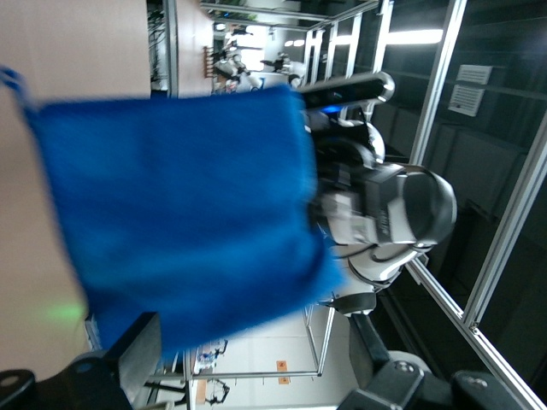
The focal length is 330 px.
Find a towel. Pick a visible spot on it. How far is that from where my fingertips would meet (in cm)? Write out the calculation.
Where the fingertips would meet: pixel (255, 333), depth ≈ 16.4 cm
Towel: pixel (179, 213), depth ≈ 16.0 cm
Forward = object depth − fingertip depth = 16.0 − 16.4 = -0.4 cm
Right of the fingertips ≈ -3.6 cm
Down from the fingertips ≈ -6.0 cm
Straight-line distance = √(forward² + right² + down²) = √((-0.4)² + (-3.6)² + (-6.0)²) = 7.0 cm
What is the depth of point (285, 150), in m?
0.17
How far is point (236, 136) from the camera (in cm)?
16.5
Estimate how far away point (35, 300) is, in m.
0.57
